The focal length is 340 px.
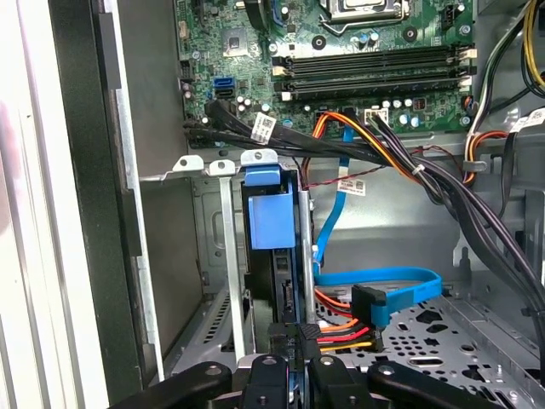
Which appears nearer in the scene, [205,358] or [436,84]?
[205,358]

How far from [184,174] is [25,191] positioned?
0.271 m

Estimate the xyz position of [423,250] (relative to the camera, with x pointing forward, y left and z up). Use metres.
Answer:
(0.319, -0.145, -0.039)

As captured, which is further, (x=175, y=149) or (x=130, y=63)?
(x=175, y=149)

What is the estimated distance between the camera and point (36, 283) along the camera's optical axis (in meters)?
0.352

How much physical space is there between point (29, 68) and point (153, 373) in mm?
322

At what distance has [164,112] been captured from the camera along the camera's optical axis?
255 mm

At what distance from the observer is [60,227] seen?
0.342m

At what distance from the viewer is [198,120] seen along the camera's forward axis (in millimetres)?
293

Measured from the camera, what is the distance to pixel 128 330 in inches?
6.22

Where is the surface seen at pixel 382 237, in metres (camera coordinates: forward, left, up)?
(0.320, -0.106, -0.026)

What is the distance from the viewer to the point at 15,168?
338 millimetres

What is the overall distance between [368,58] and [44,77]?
0.304m

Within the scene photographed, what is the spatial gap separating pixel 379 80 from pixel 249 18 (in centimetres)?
11.4

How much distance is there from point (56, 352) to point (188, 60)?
0.334 m

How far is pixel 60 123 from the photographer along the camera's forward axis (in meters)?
0.329

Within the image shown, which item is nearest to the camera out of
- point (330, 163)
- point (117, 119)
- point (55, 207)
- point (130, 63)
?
point (117, 119)

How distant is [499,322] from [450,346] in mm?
57

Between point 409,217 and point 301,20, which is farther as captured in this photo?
point 409,217

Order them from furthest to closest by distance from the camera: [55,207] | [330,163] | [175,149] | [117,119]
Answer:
[55,207] > [330,163] > [175,149] > [117,119]

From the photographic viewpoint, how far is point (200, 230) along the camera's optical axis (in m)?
0.323

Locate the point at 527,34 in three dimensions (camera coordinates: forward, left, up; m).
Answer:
(0.253, -0.194, 0.132)

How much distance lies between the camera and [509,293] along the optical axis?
0.256 metres
